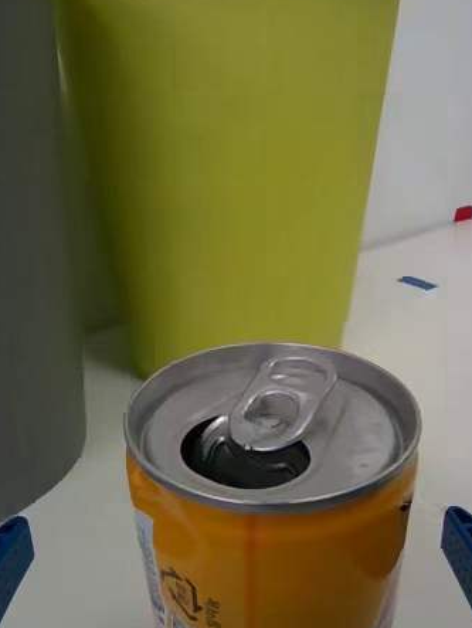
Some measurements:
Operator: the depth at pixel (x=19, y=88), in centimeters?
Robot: 21.5 centimeters
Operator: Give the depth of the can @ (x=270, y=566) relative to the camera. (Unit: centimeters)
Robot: 7.9 centimeters
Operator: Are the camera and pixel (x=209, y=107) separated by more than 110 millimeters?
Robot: yes
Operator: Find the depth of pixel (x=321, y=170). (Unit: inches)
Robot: 12.0 inches
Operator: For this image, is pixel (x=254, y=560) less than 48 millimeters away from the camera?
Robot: no
